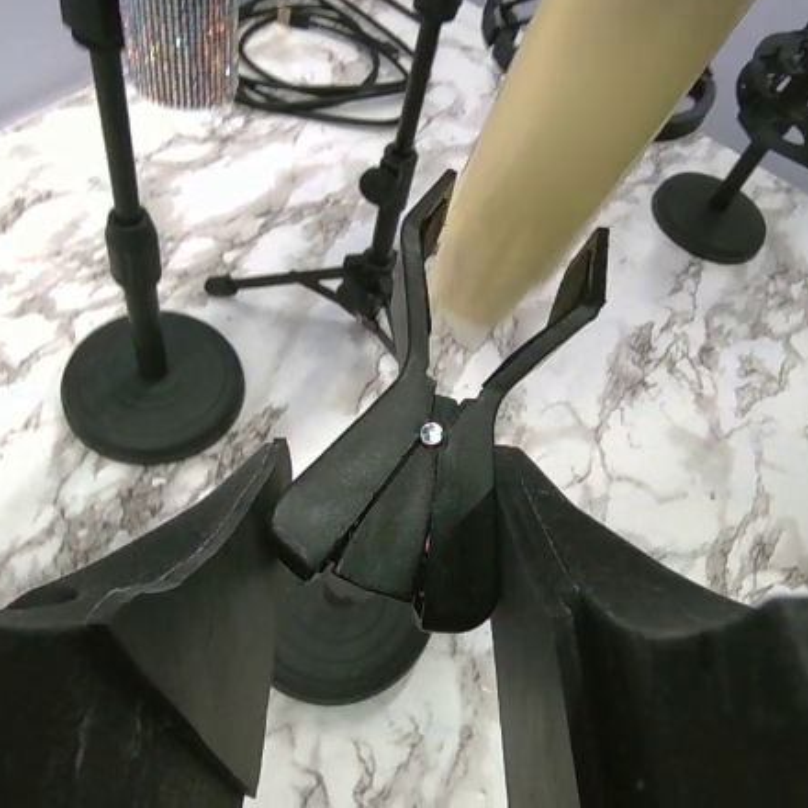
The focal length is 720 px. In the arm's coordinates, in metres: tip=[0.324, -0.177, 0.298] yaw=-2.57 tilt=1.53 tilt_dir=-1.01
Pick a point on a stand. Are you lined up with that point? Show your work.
Stand: at (153, 386)
Spot straight below the gripper: (398, 466)
Gap right in the picture ≈ -0.120 m
Gap up in the picture ≈ 0.189 m
Picture right, in the arm's axes = (cos(yaw), sin(yaw)) = (cos(-2.57), sin(-2.57)) = (-0.841, -0.541)
Picture up, in the arm's axes = (-sin(yaw), cos(yaw)) = (0.541, -0.841)
Move = gap right × picture right + gap up × picture up = -0.120 × (-0.841, -0.541) + 0.189 × (0.541, -0.841) = (0.203, -0.094) m
Goal = tip + move = (0.324, -0.177) + (0.203, -0.094) = (0.527, -0.271) m
Distance to move = √(0.203² + (-0.094)²) = 0.224 m
Lined up (within 0.02 m)? 0.224 ≥ 0.02, so no
